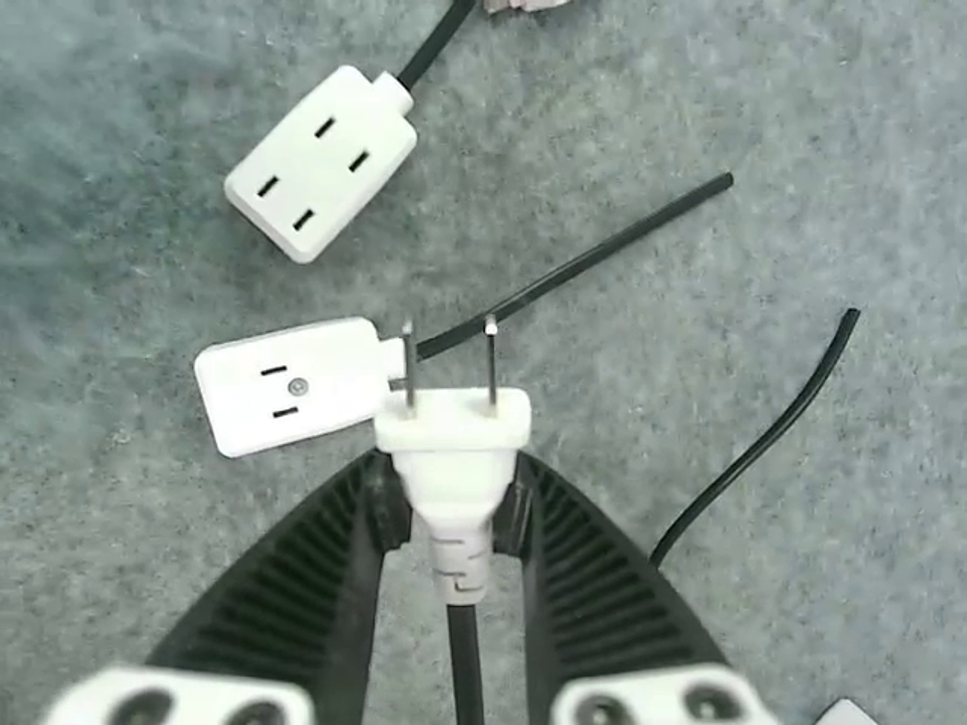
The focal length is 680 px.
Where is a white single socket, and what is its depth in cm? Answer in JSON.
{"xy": [283, 393], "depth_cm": 18.7}
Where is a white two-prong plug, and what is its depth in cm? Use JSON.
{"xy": [454, 438], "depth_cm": 11.3}
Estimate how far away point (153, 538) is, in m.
0.202
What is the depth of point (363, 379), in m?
0.193
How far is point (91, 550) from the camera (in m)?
0.198
